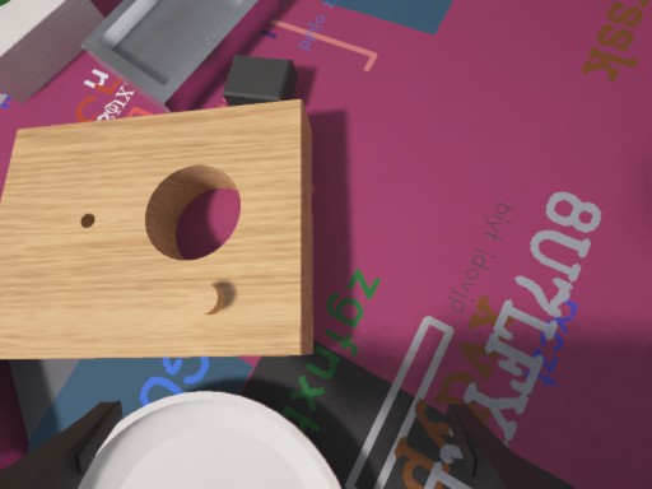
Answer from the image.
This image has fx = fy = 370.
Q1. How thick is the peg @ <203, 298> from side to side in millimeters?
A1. 12

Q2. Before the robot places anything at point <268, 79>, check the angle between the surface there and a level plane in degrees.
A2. 0

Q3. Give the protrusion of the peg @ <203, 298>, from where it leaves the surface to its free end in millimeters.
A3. 7

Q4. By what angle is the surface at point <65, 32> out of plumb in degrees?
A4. 0

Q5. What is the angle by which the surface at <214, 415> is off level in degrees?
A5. 27

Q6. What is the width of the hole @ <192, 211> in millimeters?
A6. 47

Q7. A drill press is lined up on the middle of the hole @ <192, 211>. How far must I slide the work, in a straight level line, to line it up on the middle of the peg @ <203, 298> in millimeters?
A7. 43

